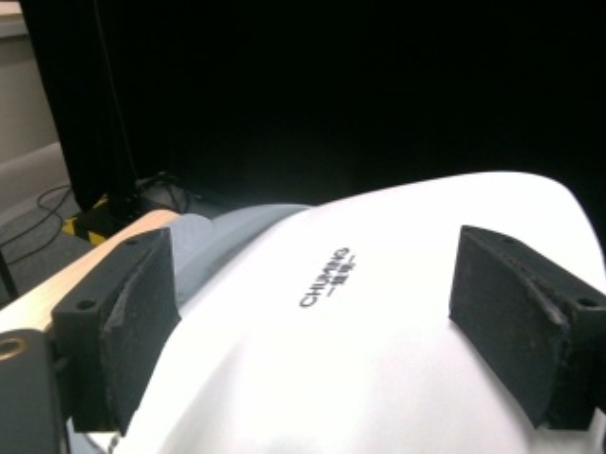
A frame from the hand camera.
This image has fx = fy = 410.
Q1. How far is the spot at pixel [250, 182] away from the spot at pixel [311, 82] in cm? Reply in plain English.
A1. I'd say 47 centimeters.

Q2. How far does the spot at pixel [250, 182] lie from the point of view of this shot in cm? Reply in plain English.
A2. 152 centimeters or so.

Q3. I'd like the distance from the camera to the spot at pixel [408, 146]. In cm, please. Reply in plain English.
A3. It's 115 centimeters away.

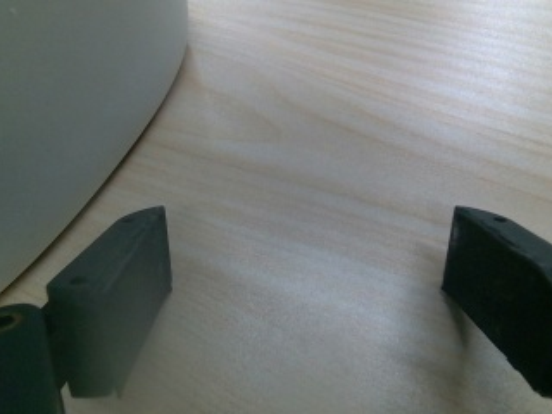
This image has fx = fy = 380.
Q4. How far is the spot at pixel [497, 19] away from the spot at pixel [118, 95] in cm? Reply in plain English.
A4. I'd say 19 centimeters.

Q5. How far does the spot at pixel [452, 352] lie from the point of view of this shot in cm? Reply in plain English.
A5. 11 centimeters or so.

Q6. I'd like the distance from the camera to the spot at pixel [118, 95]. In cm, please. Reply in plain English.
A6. It's 14 centimeters away.

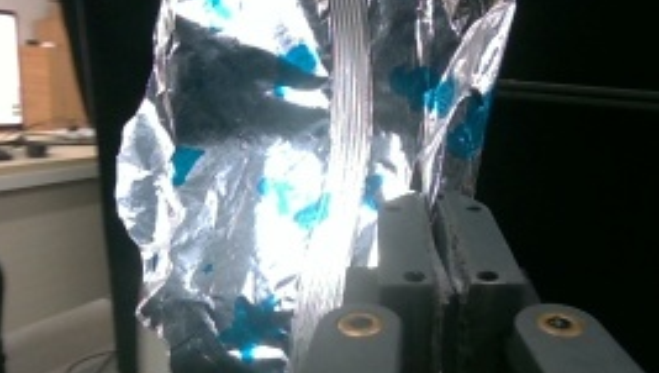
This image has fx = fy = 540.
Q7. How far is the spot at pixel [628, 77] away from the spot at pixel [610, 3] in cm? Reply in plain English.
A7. I'd say 15 centimeters.

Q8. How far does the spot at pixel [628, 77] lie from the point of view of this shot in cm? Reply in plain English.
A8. 104 centimeters or so.

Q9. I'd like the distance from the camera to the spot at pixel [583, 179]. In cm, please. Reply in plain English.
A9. It's 109 centimeters away.

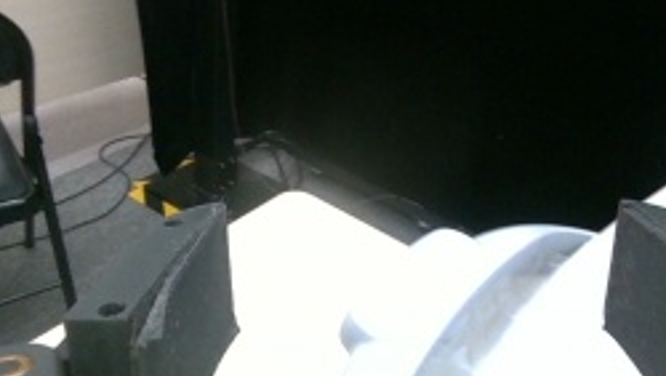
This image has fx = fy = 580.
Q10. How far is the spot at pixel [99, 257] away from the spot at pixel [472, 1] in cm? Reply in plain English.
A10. I'd say 112 centimeters.

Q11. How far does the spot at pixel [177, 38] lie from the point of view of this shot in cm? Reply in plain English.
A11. 147 centimeters or so.

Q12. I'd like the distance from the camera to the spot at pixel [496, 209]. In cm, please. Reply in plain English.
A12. It's 139 centimeters away.

